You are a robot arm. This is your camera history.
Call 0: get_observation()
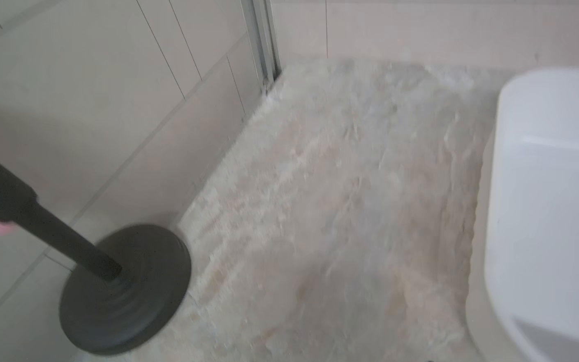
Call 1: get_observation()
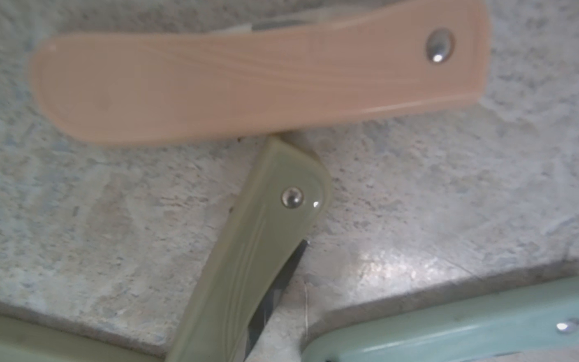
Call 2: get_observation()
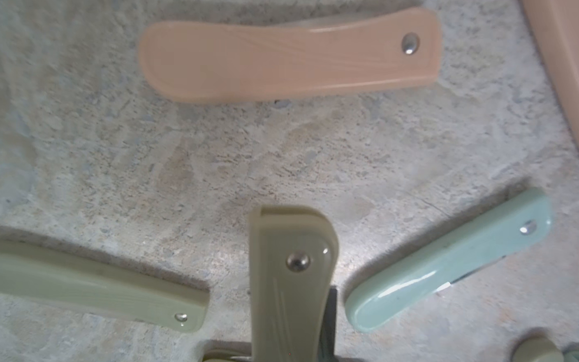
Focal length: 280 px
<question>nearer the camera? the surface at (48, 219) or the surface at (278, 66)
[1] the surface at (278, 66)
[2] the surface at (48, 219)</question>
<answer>[1]</answer>
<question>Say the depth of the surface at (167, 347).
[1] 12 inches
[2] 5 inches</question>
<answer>[2]</answer>
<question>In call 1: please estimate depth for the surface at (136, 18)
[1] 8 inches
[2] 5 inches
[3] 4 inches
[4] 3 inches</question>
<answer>[4]</answer>
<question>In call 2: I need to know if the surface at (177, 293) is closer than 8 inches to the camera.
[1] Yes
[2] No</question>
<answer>[1]</answer>
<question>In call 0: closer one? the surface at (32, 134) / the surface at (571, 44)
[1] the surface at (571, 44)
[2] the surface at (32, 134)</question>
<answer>[2]</answer>
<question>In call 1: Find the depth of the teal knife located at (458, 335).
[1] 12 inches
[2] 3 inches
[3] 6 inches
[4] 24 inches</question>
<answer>[2]</answer>
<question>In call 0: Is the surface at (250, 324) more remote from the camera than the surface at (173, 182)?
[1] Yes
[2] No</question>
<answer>[2]</answer>
